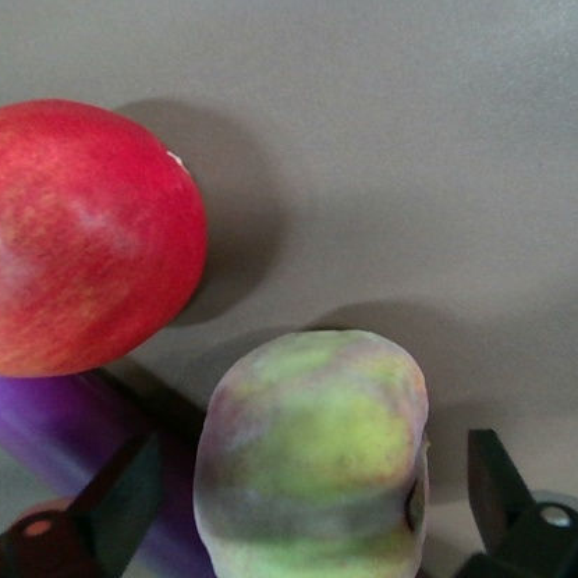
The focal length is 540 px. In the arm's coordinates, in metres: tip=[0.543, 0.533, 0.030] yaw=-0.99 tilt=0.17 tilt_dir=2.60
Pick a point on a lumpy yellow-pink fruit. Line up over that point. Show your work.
Lumpy yellow-pink fruit: pixel (312, 460)
Where the gripper would land: (314, 442)
Gap right in the picture ~ 0.008 m
Gap up in the picture ~ 0.018 m, after correcting for the viewing angle (in raw pixels, the point is below the landing spot)
Picture right, in the arm's axes = (cos(yaw), sin(yaw)) = (cos(-0.99), sin(-0.99)) = (0.549, -0.836)
Picture up, in the arm's axes = (-sin(yaw), cos(yaw)) = (0.836, 0.549)
Move = gap right * picture right + gap up * picture up = 0.008 * (0.549, -0.836) + 0.018 * (0.836, 0.549) = (0.019, 0.003) m
New position = tip + move = (0.543, 0.533) + (0.019, 0.003) = (0.562, 0.536) m
Length of the move = sqrt(0.019**2 + 0.003**2) = 0.019 m
Lined up before the move (within 0.02 m)? 0.019 < 0.02, so yes
